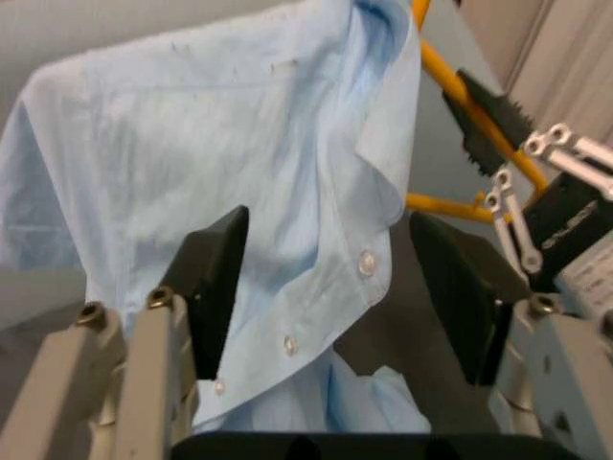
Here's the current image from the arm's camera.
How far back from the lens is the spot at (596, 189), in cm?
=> 19.3 cm.
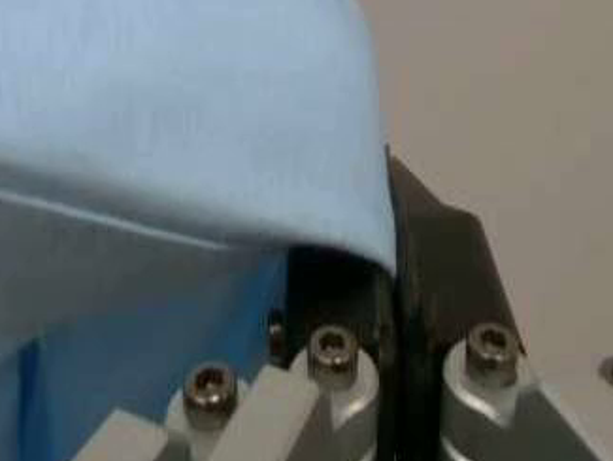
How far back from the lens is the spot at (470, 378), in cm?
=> 8.9 cm.
